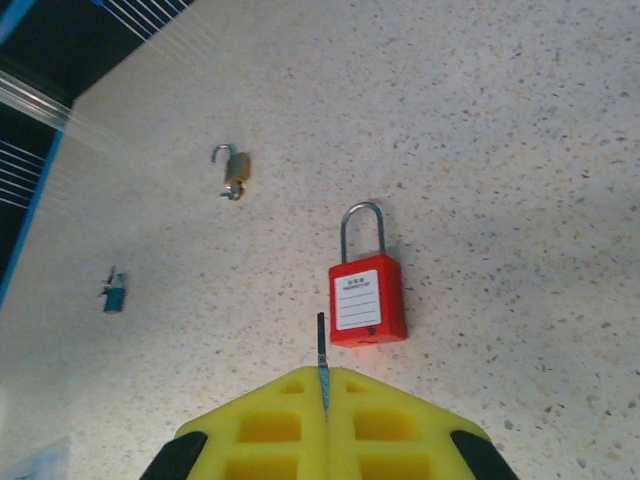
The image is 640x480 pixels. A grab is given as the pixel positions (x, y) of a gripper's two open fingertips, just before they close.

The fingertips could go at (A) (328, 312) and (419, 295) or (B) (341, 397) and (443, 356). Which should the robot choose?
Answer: A

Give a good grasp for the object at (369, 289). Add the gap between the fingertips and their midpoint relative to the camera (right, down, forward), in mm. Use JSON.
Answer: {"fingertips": [[335, 359], [407, 248]], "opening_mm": 77, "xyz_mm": [29, 35, 227]}

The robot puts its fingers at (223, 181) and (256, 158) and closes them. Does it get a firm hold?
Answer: Yes

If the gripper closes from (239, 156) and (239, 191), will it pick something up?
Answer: No

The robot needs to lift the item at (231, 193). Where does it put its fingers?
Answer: [[222, 188], [258, 167]]

